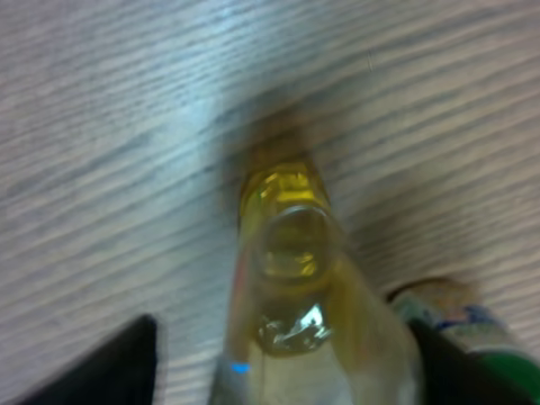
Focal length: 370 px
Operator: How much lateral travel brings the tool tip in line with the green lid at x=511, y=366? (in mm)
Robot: The left-right offset of the green lid at x=511, y=366 with respect to the end effector is 88 mm to the right.
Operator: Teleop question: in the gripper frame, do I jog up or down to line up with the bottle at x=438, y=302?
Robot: In gripper coordinates, the vertical direction toward the bottle at x=438, y=302 is down.
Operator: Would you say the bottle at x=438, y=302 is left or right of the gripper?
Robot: Compared with the jaws, the bottle at x=438, y=302 is off to the right.
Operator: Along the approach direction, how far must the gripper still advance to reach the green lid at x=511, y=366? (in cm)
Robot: Ignoring sideways offset, the green lid at x=511, y=366 is ahead of the fingertips along the gripper's pointing direction by 3.2 cm.
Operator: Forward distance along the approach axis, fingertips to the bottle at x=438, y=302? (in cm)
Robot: The fingertips would draw even with the bottle at x=438, y=302 after a forward move of 7.5 cm.
